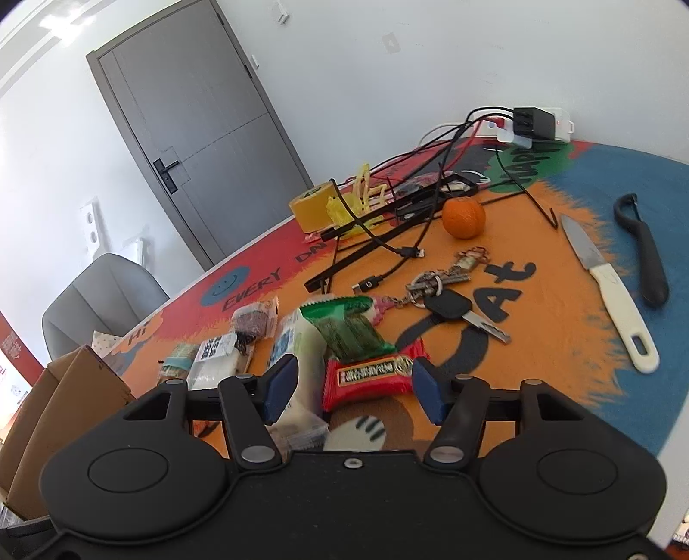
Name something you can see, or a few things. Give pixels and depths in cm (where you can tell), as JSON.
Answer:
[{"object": "green pack", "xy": [351, 330], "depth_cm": 20.6}, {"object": "black peeler", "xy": [643, 250]}, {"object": "power strip", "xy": [562, 126], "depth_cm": 34.9}, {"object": "keyring", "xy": [447, 301]}, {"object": "red candy bar", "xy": [370, 378], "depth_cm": 18.1}, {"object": "orange fruit", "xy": [464, 216], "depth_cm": 26.8}]

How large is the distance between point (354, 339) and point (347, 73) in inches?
36.01

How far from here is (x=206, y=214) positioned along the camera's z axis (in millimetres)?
1724

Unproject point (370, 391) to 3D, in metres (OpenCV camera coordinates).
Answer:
(0.009, 0.062, 0.180)

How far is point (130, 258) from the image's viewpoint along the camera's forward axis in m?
1.494

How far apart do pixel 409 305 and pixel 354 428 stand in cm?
10.7

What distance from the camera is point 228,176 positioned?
170.6cm

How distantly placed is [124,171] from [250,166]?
775 mm

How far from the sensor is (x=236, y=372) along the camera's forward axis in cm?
24.5

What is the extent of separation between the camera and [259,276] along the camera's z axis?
1.389ft

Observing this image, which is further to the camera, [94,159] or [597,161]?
[94,159]

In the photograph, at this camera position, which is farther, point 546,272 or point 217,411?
point 546,272

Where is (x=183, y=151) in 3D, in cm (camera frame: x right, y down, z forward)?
(-97.1, -75.4, 153.5)

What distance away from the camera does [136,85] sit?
1253 millimetres

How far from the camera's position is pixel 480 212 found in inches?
10.50

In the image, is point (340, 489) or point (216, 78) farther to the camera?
point (216, 78)

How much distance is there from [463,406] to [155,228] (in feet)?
6.471

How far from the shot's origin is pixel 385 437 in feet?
0.540
